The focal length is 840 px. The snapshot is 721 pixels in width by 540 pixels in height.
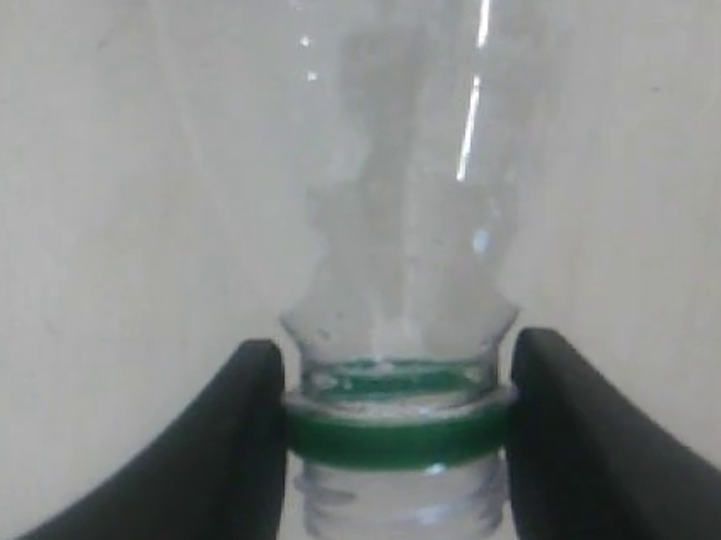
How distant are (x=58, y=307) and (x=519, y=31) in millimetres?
111

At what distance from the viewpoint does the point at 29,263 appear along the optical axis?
18.4cm

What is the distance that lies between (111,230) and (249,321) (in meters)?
0.035

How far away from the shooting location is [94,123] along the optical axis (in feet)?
0.578

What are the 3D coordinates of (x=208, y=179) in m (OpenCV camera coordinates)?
(-0.031, -0.018, 0.171)

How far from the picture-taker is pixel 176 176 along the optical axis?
0.173 m

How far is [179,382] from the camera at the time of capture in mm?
178

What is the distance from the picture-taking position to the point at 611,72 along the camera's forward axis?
149 mm

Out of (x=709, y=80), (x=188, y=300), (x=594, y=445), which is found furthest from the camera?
(x=188, y=300)

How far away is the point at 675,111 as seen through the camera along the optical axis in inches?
5.78

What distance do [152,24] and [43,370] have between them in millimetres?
78

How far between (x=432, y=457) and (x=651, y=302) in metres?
0.067

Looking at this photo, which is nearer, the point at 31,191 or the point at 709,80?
the point at 709,80

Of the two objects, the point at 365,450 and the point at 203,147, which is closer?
the point at 365,450

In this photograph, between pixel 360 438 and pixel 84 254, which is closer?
pixel 360 438

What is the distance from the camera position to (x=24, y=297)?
7.28 inches

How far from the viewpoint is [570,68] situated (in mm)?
149

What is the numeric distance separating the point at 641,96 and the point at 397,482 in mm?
85

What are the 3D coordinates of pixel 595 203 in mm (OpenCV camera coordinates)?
(43, -12, 152)

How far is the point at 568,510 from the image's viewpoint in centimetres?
9.9

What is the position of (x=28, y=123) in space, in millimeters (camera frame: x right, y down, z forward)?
(-70, -31, 180)

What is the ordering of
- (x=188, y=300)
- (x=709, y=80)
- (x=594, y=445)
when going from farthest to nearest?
(x=188, y=300)
(x=709, y=80)
(x=594, y=445)
